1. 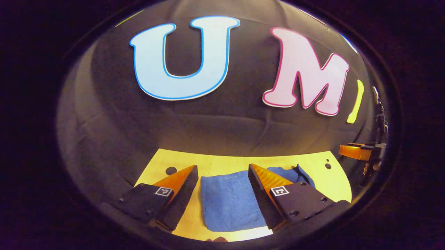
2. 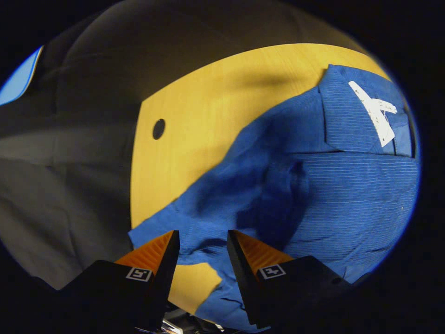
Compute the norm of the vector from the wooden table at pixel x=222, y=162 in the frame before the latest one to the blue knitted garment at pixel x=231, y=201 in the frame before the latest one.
Looks like 21.4 centimeters.

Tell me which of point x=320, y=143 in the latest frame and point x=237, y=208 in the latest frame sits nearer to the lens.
It's point x=320, y=143 in the latest frame.

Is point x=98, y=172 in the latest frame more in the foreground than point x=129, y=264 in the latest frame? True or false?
False

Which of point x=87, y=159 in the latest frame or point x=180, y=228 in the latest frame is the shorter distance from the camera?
Point x=180, y=228 in the latest frame, I think.

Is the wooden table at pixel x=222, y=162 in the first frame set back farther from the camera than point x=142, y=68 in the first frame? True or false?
True

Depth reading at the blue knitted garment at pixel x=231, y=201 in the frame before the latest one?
Somewhere near 34.1 centimeters.

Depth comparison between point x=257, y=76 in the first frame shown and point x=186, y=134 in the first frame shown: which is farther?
Point x=186, y=134 in the first frame shown is further.

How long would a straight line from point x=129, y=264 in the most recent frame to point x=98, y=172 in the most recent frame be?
Straight line: 65.3 centimeters.

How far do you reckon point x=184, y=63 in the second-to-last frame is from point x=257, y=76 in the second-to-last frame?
Around 20.1 centimeters, point to point.

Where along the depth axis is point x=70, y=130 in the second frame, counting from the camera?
About 30.7 centimeters.

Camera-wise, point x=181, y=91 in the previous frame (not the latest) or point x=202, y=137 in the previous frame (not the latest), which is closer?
Point x=181, y=91 in the previous frame (not the latest) is nearer the lens.

